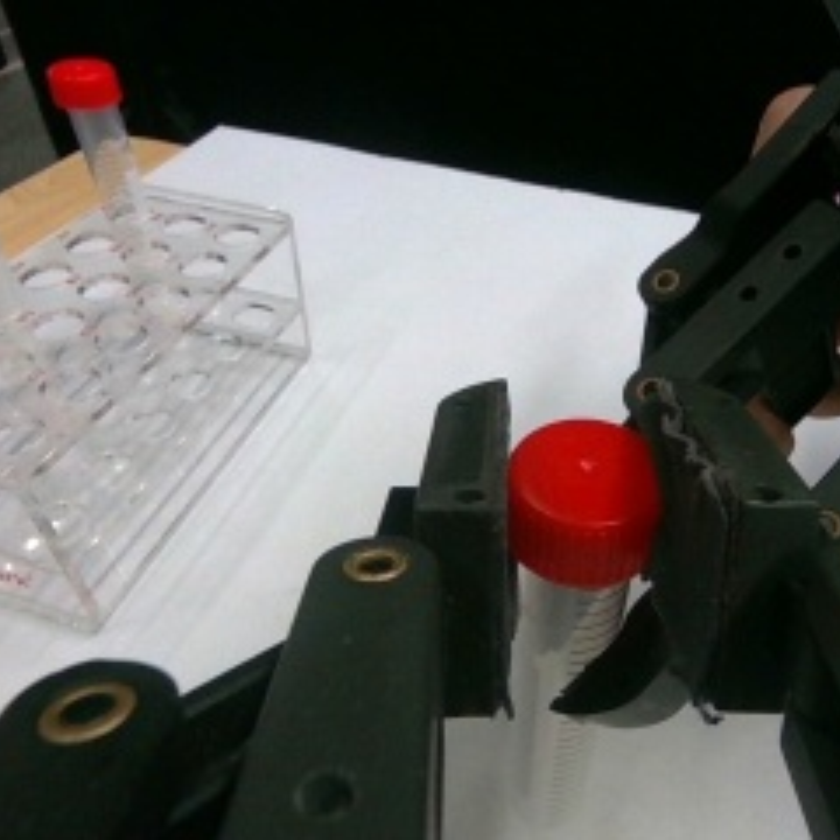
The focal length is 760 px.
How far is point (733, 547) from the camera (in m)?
0.073
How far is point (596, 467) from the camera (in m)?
0.086
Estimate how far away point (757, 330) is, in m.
0.135
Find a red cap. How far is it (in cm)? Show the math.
Location: (586, 491)
Endpoints: (584, 421), (584, 586)
Size in the image = 586 − 421 = 165 px
Real size ≈ 1.9 cm
Depth = focal length × real size ÷ size in the image = 760 × 1.9 ÷ 165 = 8.8 cm
